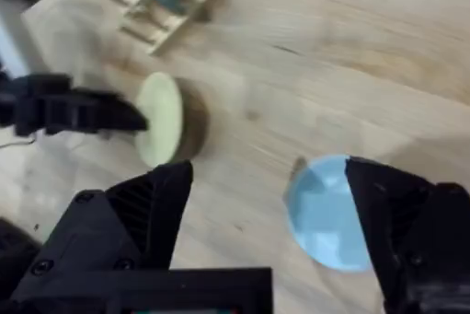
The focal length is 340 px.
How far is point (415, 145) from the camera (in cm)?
33.0
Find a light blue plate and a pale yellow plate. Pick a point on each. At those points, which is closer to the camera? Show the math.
Light blue plate: at (325, 226), depth ≈ 35.1 cm
Pale yellow plate: at (159, 103), depth ≈ 40.6 cm
Comparison: 35.1 < 40.6
Answer: light blue plate
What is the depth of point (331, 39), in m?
0.36
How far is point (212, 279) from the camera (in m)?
0.10
